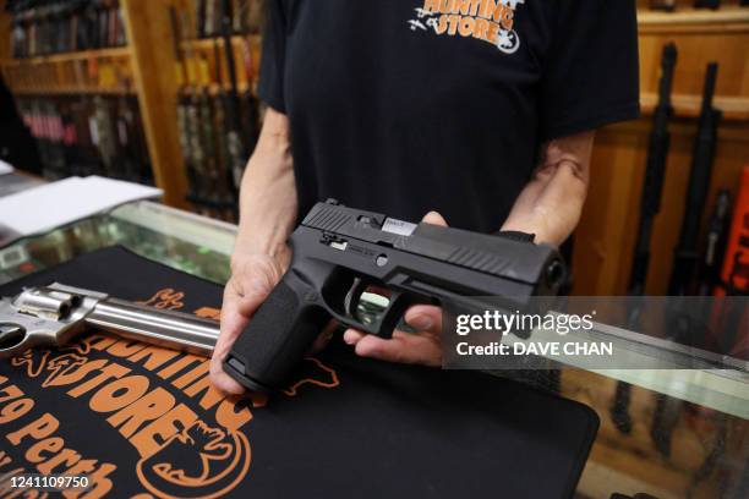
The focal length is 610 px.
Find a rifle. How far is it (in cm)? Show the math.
Pixel: (690, 250)
Endpoints: (661, 451), (712, 62)
Apparent span = sqrt((712 - 661)^2 + (451 - 62)^2) = 392 px
True span ≈ 95.0 cm
Distance from the camera = focal length * true span / apparent span = 610 * 95.0 / 392 = 147.8 cm
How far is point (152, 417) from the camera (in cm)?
71.6
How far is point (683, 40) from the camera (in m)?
1.47
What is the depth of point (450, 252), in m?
0.66
